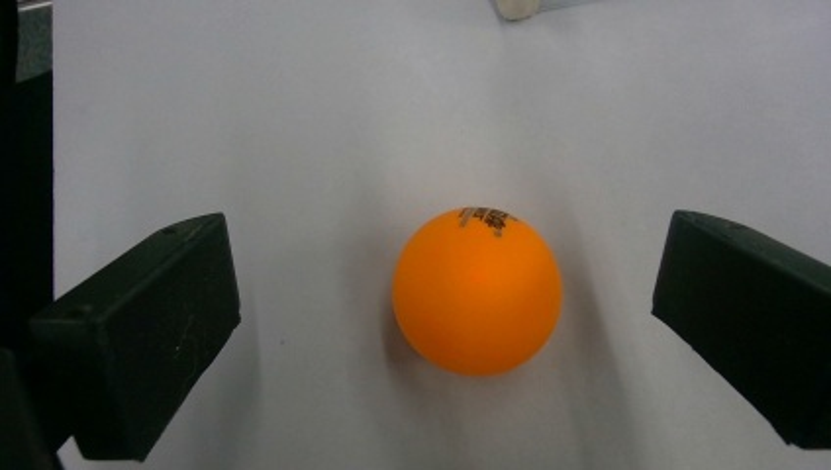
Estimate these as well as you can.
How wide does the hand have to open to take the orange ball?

About 39 mm across.

